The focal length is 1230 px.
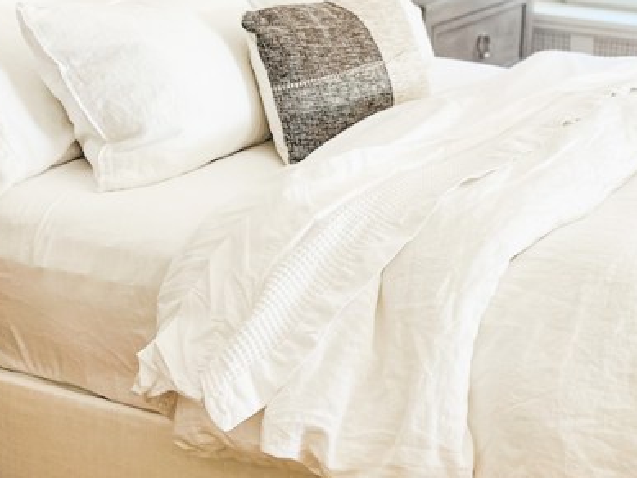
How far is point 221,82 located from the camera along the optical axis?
2.35m

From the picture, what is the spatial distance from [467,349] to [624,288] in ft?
0.77

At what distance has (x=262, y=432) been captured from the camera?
181 centimetres

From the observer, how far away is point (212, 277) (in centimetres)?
189

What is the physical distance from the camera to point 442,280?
174 centimetres

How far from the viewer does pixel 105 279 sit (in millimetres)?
2044

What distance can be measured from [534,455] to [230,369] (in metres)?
0.45

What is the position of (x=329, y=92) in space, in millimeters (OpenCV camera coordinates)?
(23, -281, 2369)

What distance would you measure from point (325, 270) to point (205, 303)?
0.62 ft

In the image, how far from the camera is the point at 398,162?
2081 millimetres

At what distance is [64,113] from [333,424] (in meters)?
0.91

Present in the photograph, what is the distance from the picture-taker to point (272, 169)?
234cm

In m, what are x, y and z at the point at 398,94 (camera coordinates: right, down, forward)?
(0.16, -0.29, 2.48)

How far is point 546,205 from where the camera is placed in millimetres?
1848

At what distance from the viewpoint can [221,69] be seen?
2.37 metres

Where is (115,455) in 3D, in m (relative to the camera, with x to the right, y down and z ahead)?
(-0.33, 0.35, 2.12)

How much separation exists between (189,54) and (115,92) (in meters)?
0.17

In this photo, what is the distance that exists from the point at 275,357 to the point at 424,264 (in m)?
0.25
